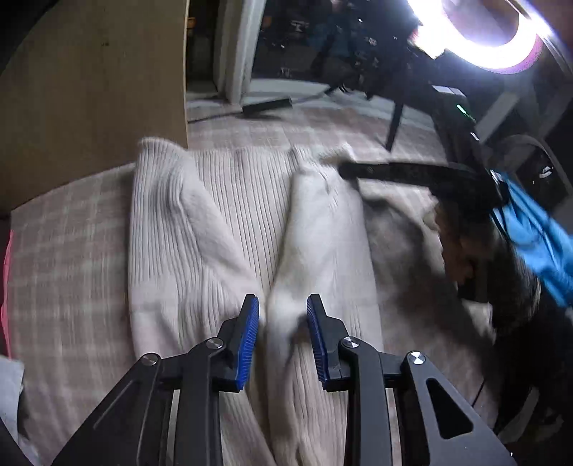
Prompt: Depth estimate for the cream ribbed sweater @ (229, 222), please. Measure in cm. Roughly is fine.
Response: Somewhere near 19 cm.

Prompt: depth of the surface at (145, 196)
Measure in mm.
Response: 166 mm, roughly.

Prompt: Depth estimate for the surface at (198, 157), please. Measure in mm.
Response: 218 mm from the camera.

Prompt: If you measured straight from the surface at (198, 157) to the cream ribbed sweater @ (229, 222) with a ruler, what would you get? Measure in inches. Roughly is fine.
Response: approx 4 in

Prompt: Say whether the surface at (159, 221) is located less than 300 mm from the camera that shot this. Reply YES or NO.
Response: YES

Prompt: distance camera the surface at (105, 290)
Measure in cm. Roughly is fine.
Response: It's roughly 14 cm from the lens.

